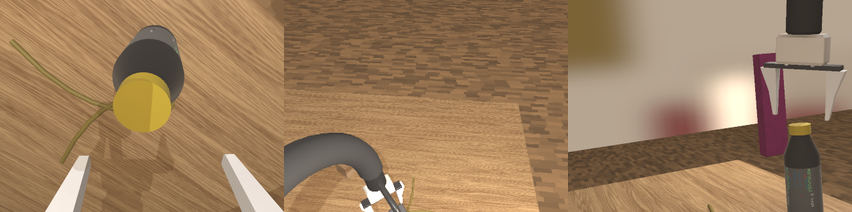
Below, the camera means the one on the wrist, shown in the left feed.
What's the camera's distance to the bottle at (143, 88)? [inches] ~4.0 inches
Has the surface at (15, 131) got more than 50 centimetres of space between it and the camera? no
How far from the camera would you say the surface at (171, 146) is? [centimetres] ~29.1 centimetres
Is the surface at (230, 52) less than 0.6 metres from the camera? yes
